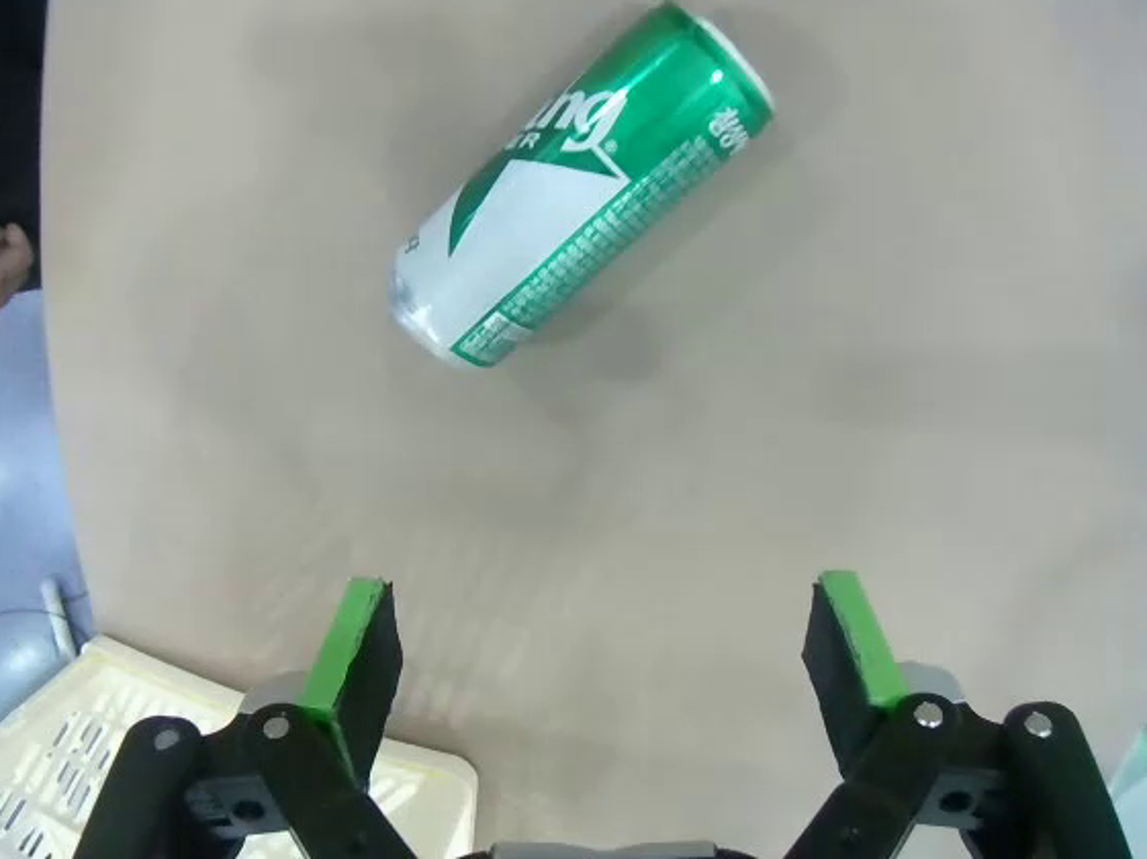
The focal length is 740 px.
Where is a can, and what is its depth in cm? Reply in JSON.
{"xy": [669, 101], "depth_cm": 20.2}
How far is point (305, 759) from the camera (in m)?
0.085
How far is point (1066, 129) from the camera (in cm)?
21.7
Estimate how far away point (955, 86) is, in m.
0.222
